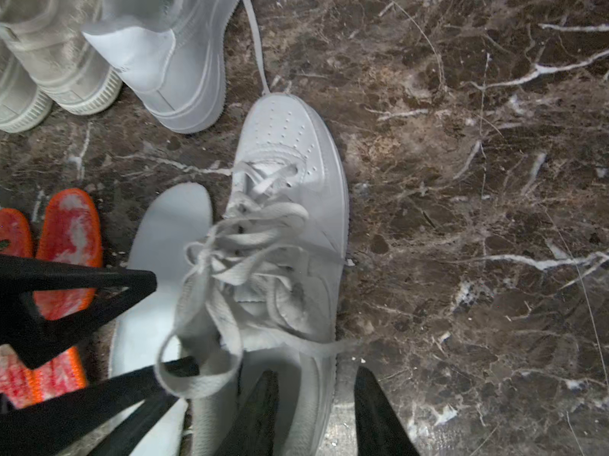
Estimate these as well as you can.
1. If the robot pushed the white sneaker @ column 262, row 284 sideways toward the shoe @ column 18, row 105, would it push to the right or left, as seen by the camera?
[A] right
[B] left
[B] left
2. Zoomed in at the bottom of this image and scrolling up, which of the white sneaker @ column 262, row 284 or the shoe @ column 18, row 105 comes into view first?
[A] the shoe
[B] the white sneaker
[B] the white sneaker
3. Which direction, left or right as seen by the camera, moves the white sneaker @ column 262, row 284 horizontally farther from the shoe @ column 18, row 105?
[A] right
[B] left
[A] right
4. With y measured downward from the top of the image, whose center has the lower y number, the shoe @ column 18, row 105 or the white sneaker @ column 262, row 284?
[A] the white sneaker
[B] the shoe
[B] the shoe
